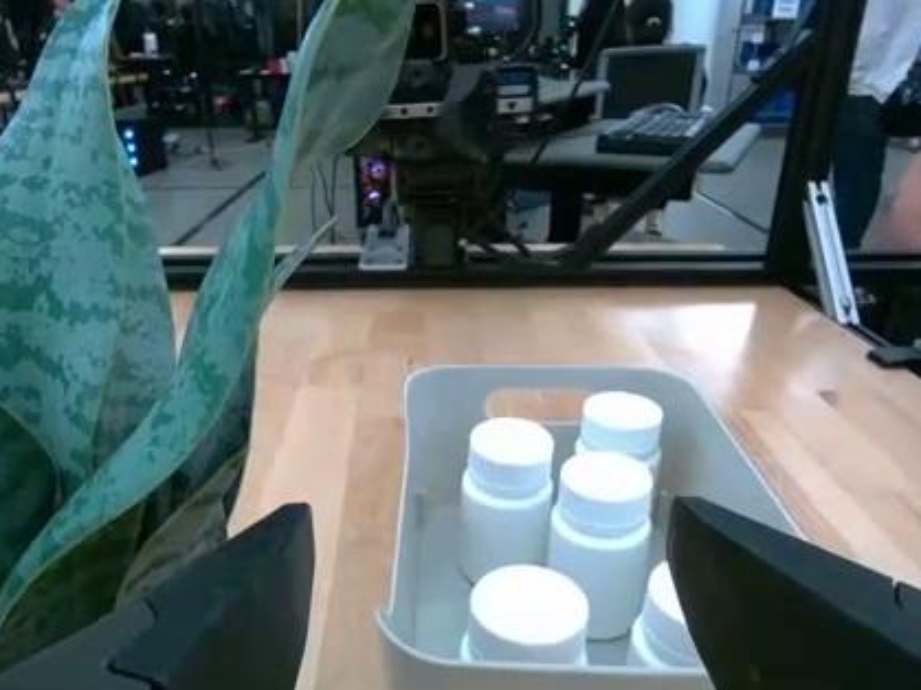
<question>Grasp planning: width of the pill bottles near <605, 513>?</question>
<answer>Best guess: 3.9 cm.</answer>
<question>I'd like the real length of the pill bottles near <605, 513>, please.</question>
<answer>It comes to about 7.5 cm.</answer>
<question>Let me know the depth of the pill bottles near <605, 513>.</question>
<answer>That's 26.9 cm.</answer>
